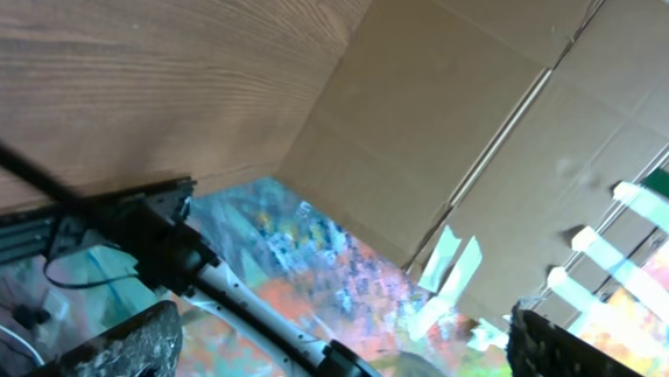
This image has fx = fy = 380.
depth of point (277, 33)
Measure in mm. 632 millimeters
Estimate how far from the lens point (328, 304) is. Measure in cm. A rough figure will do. 110 centimeters
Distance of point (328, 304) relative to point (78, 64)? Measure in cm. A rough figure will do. 89 centimeters
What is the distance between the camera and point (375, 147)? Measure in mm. 976 millimeters
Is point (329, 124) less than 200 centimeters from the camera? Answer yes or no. yes
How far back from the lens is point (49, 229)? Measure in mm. 435 millimeters
